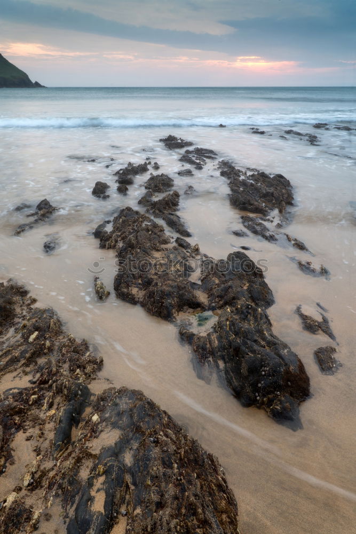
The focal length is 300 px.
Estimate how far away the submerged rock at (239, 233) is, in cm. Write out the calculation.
Opposite edges: (232, 233), (246, 233)
Actual span: about 31.4 cm
Span in the image = 246 - 232 = 14 px
Depth = focal length * actual span / span in the image = 300 * 31.4 / 14 = 672.9 cm
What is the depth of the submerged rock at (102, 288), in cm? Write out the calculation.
Opposite edges: (94, 278), (108, 296)
Actual span: about 34.3 cm
Span in the image = sqrt((108 - 94)^2 + (296 - 278)^2) = 23 px
Depth = focal length * actual span / span in the image = 300 * 34.3 / 23 = 447.4 cm
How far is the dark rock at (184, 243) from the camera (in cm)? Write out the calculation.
Opposite edges: (175, 238), (190, 248)
Actual span: about 34.0 cm
Span in the image = sqrt((190 - 175)^2 + (248 - 238)^2) = 18 px
Depth = focal length * actual span / span in the image = 300 * 34.0 / 18 = 566.7 cm
